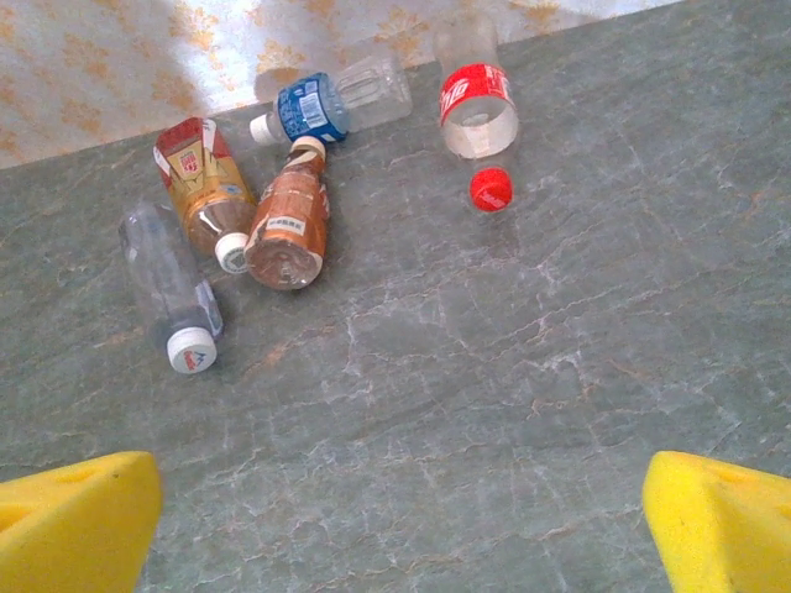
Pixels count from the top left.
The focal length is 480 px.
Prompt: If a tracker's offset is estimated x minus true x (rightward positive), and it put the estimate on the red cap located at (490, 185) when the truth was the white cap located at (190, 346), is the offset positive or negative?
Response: Positive

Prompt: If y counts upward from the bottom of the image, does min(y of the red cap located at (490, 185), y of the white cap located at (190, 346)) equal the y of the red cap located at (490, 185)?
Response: No

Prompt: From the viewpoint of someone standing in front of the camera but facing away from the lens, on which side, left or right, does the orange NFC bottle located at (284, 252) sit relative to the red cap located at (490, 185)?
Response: Left

